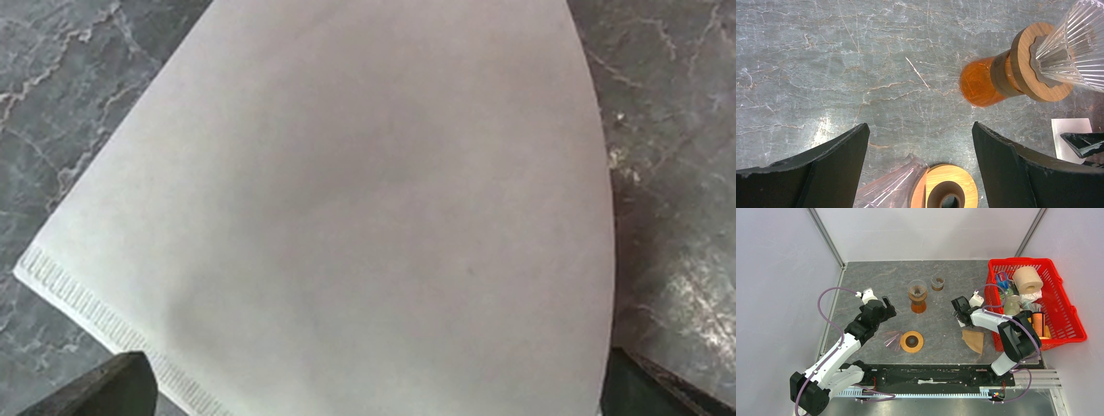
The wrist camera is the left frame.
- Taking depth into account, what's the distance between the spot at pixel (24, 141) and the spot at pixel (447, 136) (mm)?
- approximately 83 mm
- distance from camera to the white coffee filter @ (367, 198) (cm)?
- approximately 15.5 cm
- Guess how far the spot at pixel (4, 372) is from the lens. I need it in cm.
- approximately 17.0 cm
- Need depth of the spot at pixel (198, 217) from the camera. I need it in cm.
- approximately 16.0 cm
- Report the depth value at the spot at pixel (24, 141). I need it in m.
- approximately 0.165 m
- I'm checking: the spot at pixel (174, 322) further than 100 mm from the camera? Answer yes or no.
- yes
